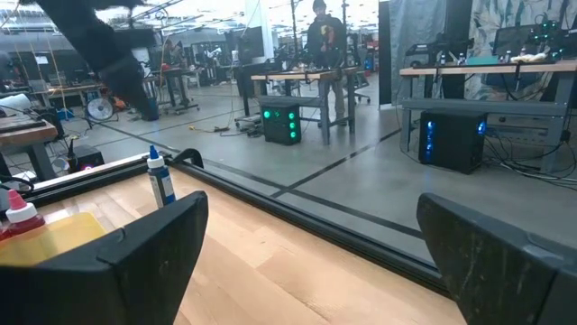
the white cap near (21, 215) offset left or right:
Left by 13.8 in.
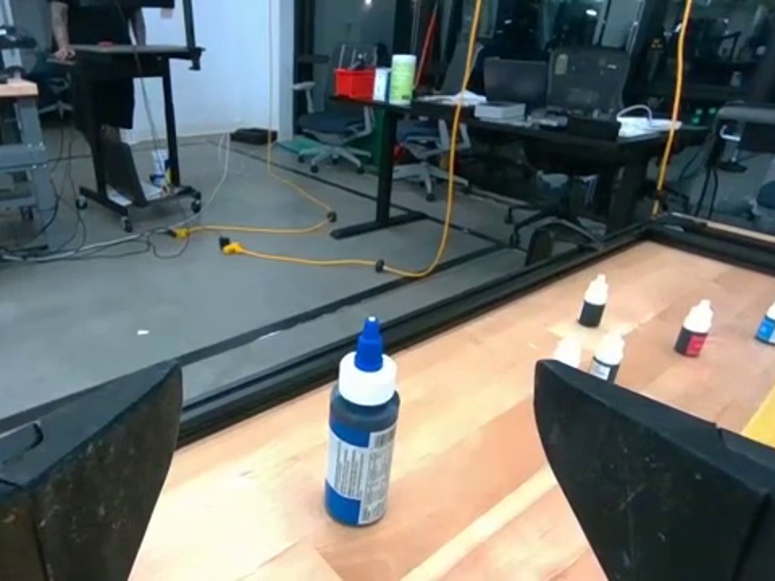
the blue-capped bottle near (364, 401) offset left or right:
Right by 0.5 in.
